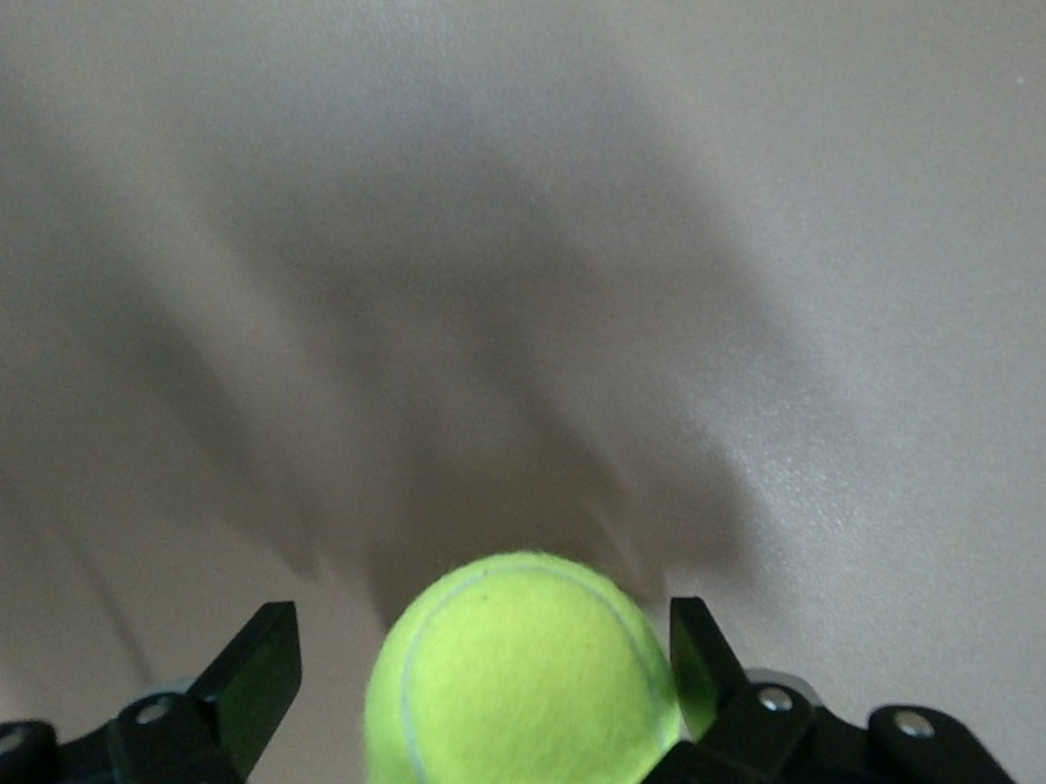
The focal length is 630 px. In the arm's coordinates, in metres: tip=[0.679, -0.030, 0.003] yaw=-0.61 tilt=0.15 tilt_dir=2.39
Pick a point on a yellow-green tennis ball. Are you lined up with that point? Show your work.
Yellow-green tennis ball: pixel (523, 677)
Where the gripper would land: (485, 624)
Offset right in the picture ≈ 0.015 m
Offset up in the picture ≈ 0.006 m (measured parallel to the ground, though from here the point appears below the landing spot)
Picture right, in the arm's axes = (cos(yaw), sin(yaw)) = (cos(-0.61), sin(-0.61)) = (0.820, -0.573)
Picture up, in the arm's axes = (-sin(yaw), cos(yaw)) = (0.573, 0.820)
Move = offset right * picture right + offset up * picture up = 0.015 * (0.820, -0.573) + 0.006 * (0.573, 0.820) = (0.016, -0.004) m
Goal = tip + move = (0.679, -0.030) + (0.016, -0.004) = (0.695, -0.034) m
Length of the move = sqrt(0.016^2 + (-0.004)^2) = 0.016 m
Lined up (within 0.02 m)? 0.016 < 0.02, so yes
